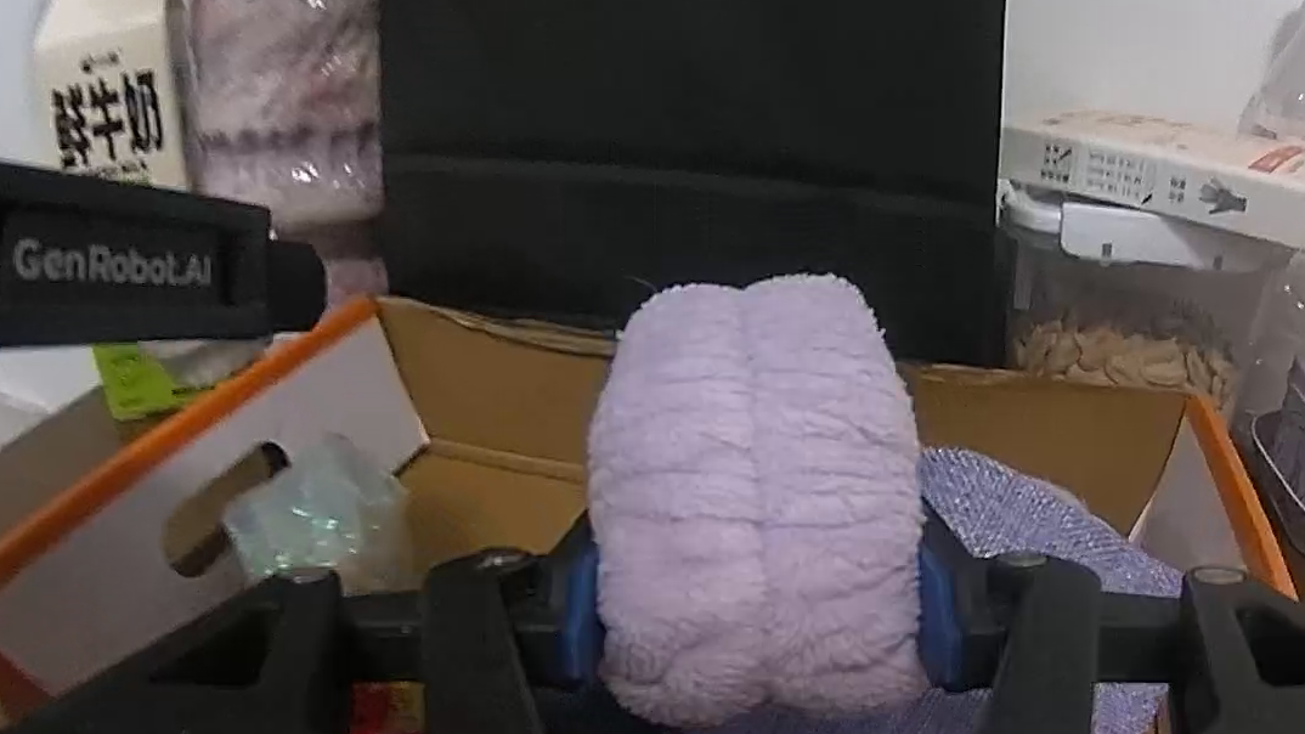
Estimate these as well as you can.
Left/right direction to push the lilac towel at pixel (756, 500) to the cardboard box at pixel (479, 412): left.
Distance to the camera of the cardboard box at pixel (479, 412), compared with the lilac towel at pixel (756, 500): farther.
